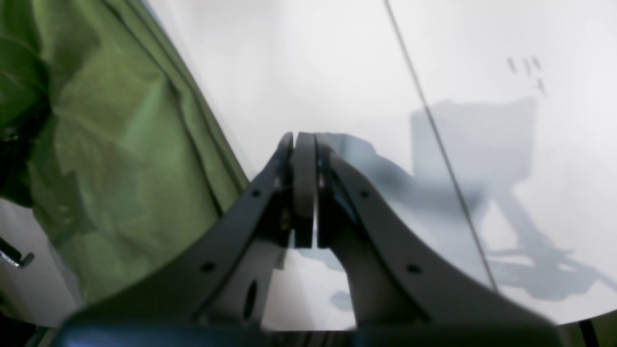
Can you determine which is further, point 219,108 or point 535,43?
point 219,108

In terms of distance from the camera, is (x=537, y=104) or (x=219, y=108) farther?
(x=219, y=108)

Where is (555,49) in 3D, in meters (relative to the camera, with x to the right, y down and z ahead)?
(0.094, -0.048, 0.100)

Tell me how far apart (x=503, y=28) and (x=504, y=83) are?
2.1cm

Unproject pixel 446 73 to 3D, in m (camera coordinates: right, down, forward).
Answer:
(0.059, -0.043, 0.113)

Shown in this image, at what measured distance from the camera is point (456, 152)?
0.405 feet

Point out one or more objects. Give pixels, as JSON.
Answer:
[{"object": "t-shirt", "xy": [120, 144]}]

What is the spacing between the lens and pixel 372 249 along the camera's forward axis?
0.064 metres

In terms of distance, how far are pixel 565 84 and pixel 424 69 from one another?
0.053 metres

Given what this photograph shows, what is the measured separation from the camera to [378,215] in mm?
74

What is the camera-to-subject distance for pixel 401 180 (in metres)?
0.137

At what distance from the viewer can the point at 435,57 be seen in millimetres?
113

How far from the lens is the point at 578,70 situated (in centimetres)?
10.0

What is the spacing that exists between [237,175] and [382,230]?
121 millimetres

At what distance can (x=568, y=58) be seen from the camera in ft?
0.326

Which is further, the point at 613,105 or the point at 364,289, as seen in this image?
the point at 613,105

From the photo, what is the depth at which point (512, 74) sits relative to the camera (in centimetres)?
10.6
